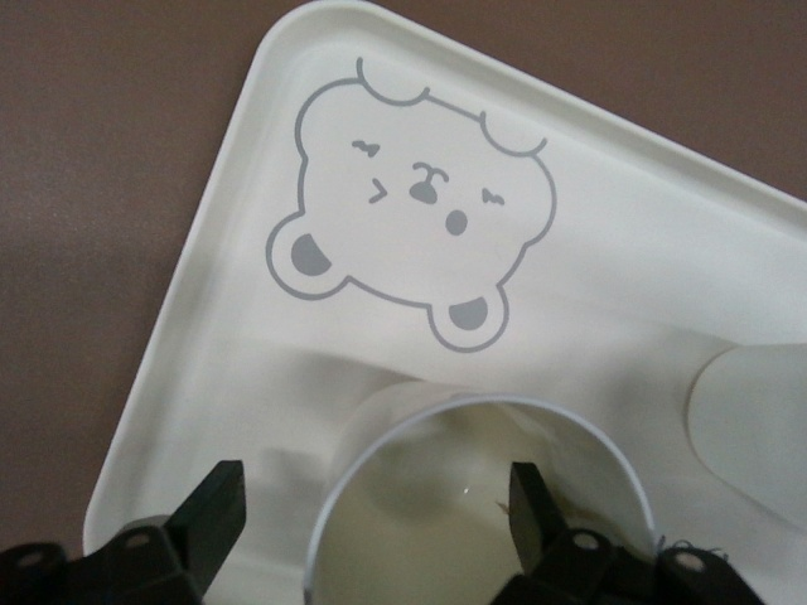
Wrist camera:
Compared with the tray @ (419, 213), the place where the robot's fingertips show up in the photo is lower.
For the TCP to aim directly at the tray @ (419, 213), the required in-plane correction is 1.5 centimetres to the right and 9.5 centimetres up.
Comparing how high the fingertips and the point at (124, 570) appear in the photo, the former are higher.
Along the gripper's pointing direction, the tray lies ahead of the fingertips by 2.7 centimetres.
